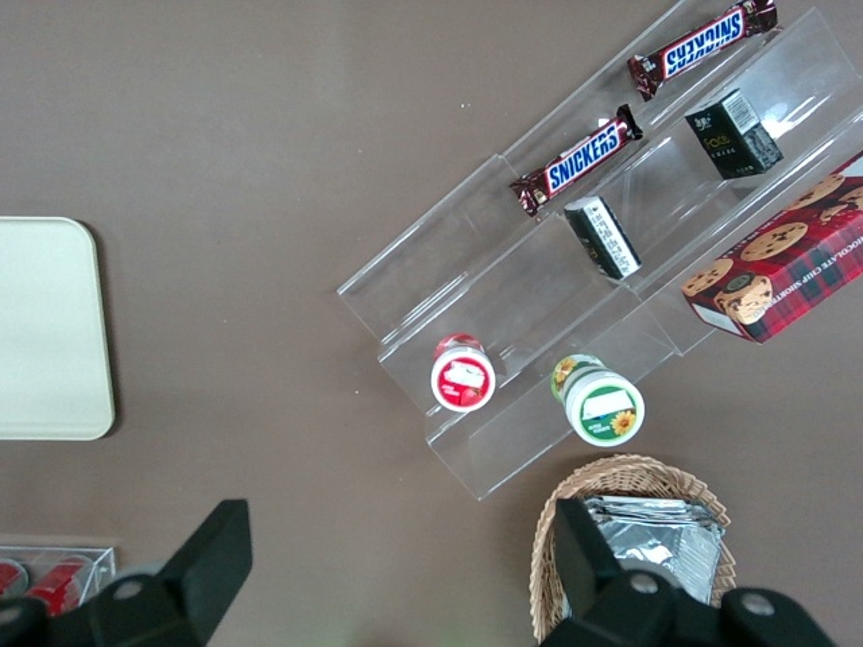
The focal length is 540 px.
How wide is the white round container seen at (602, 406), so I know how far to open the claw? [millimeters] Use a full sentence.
The width of the white round container seen at (602, 406) is 49 mm.
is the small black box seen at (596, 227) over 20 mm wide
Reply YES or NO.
YES
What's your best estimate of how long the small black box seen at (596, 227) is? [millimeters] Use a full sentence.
The longest side of the small black box seen at (596, 227) is approximately 74 mm.
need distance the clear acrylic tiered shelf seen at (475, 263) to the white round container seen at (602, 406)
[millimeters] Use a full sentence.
The Euclidean distance from the clear acrylic tiered shelf seen at (475, 263) to the white round container seen at (602, 406) measures 263 mm.
